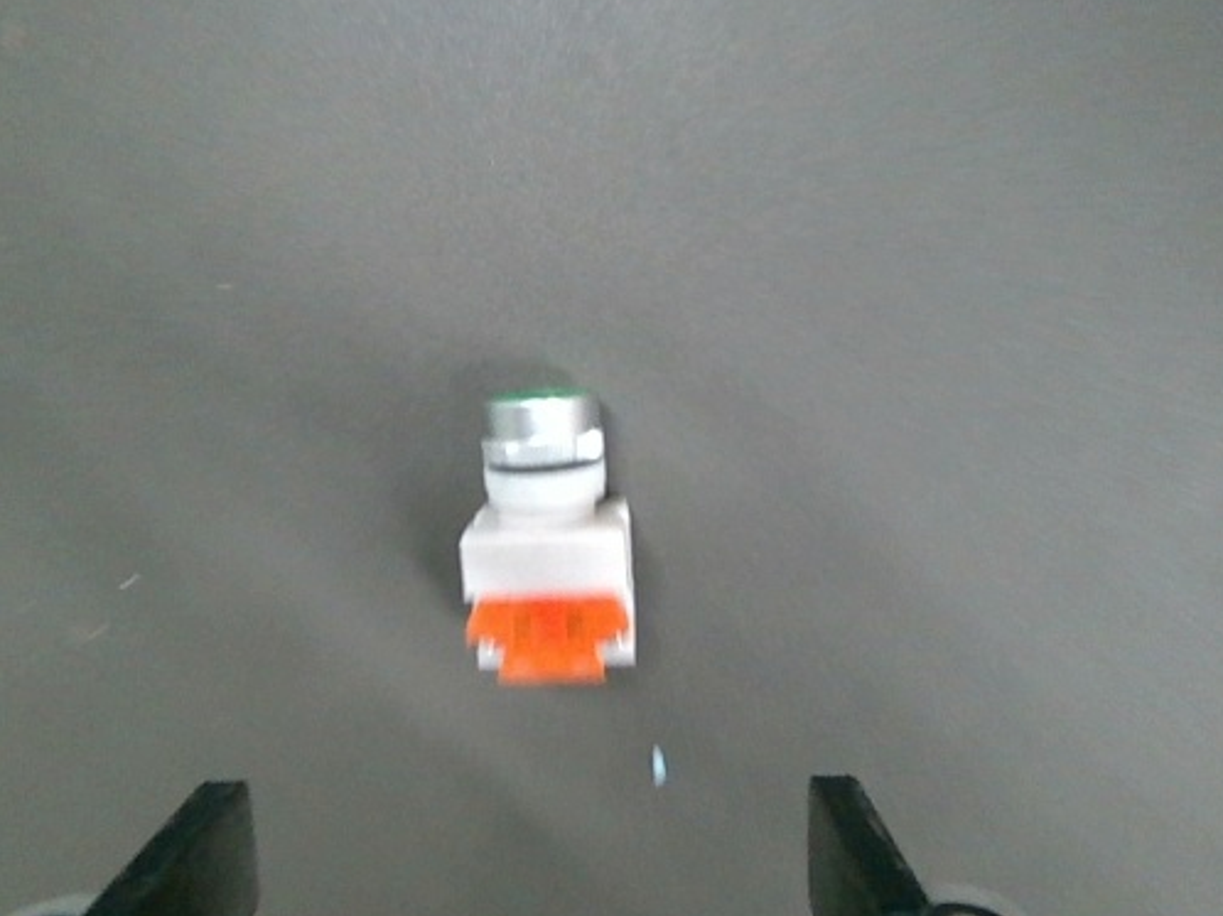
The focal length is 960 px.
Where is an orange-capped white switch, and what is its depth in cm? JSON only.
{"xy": [546, 551], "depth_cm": 21.1}
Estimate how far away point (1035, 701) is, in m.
0.242
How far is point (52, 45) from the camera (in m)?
0.219
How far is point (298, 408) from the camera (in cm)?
23.6
